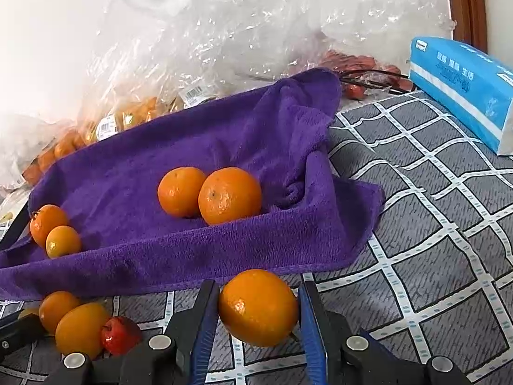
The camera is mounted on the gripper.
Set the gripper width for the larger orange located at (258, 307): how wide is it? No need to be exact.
3 centimeters

